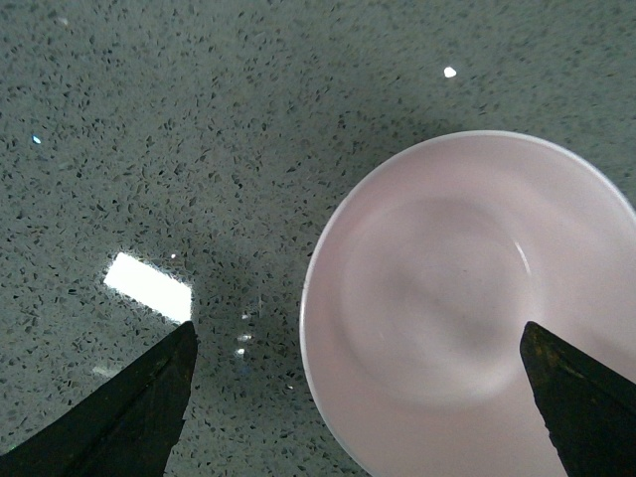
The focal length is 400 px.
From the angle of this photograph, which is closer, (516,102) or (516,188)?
(516,188)

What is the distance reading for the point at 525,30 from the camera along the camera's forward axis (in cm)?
17.0

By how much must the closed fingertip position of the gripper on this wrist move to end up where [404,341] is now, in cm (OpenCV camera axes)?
(2.8, 1.8, 6.2)

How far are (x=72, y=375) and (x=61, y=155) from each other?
0.086m

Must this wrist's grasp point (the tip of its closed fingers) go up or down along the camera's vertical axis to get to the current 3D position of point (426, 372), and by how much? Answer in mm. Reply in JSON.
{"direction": "down", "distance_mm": 30}

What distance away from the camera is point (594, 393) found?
0.076 m

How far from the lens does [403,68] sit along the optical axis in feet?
0.542

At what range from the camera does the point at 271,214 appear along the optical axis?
0.524 ft

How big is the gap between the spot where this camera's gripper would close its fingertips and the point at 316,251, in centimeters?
2.5

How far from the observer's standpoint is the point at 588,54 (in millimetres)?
172

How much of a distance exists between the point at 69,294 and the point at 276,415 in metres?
0.095

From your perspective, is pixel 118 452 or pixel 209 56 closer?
pixel 118 452

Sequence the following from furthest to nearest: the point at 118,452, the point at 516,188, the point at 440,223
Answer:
the point at 440,223
the point at 516,188
the point at 118,452

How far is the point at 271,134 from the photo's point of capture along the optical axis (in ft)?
0.526

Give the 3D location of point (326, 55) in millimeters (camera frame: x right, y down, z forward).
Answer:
(3, -78, 163)

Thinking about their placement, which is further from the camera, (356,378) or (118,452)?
(356,378)

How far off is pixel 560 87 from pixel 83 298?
0.217 metres

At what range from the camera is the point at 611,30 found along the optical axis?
0.568 ft

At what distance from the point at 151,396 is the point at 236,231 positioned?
8.8 centimetres

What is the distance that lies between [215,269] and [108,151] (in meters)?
0.063

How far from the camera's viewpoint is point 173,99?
157 millimetres

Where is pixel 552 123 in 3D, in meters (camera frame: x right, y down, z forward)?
(0.101, -0.052, 0.170)

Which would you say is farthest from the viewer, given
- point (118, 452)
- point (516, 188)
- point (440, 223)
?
point (440, 223)

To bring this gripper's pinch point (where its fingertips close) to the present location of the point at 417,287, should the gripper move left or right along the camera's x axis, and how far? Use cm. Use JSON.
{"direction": "right", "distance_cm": 3.3}

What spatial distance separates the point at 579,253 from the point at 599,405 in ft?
0.278

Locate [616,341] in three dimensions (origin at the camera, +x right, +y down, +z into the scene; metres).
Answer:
(0.105, 0.035, 0.138)

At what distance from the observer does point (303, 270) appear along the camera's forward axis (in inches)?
6.30
